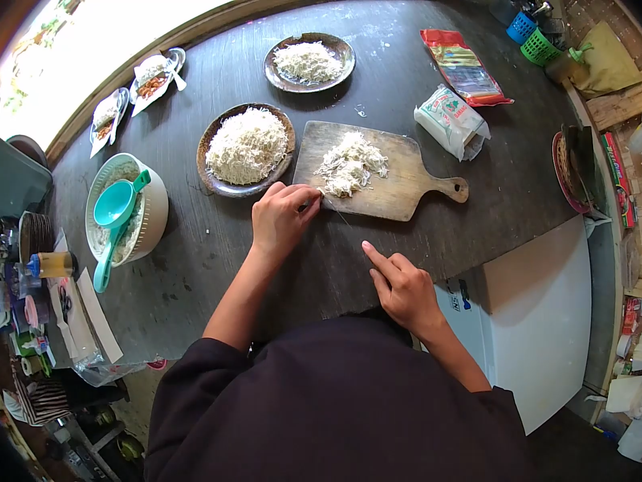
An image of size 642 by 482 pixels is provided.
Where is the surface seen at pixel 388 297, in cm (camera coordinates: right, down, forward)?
(9.7, 8.1, 33.8)

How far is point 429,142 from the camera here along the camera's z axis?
41.9cm

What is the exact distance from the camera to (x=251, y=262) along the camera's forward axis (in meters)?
0.348

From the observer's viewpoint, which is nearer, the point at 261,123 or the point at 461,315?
the point at 261,123

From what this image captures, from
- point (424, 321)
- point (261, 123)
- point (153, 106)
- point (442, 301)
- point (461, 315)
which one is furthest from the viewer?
point (442, 301)

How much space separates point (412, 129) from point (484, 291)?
1.371 feet

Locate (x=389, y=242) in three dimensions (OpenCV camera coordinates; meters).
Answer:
(0.118, 0.002, 0.416)

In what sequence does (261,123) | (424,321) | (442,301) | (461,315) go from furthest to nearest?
1. (442,301)
2. (461,315)
3. (261,123)
4. (424,321)

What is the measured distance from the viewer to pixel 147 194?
32.3 cm

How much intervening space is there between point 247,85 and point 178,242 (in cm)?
35.4

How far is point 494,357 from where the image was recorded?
491 millimetres

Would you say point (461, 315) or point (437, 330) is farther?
point (461, 315)

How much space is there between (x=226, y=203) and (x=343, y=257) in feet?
0.766

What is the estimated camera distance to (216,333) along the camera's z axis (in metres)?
0.326

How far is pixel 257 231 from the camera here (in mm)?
357

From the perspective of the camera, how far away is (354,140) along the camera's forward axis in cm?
40.4

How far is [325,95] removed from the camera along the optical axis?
424mm

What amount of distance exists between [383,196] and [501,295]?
0.422 m

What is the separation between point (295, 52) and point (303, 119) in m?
0.159

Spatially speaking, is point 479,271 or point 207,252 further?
point 479,271

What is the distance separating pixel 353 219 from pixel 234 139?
0.250 m

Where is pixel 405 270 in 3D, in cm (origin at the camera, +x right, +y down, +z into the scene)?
(12.1, 4.1, 33.7)

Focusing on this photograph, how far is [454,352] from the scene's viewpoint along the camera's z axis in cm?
30.5
